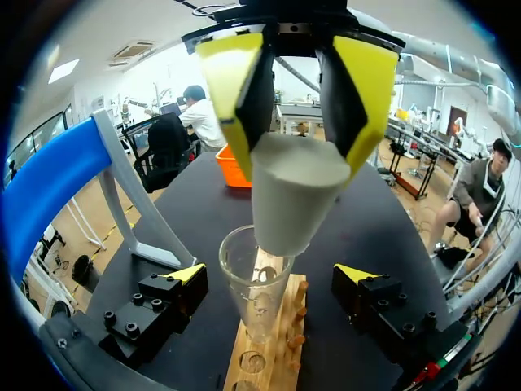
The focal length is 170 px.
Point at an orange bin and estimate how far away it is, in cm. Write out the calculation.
Pixel: (234, 178)
Endpoints: (219, 151), (241, 187)
Span in the image = sqrt((241 - 219)^2 + (187 - 151)^2) = 42 px
Real span: about 11.1 cm
Distance = focal length * real span / span in the image = 170 * 11.1 / 42 = 44.9 cm
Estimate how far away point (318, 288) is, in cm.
23.3
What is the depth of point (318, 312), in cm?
20.2
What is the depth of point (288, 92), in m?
4.170
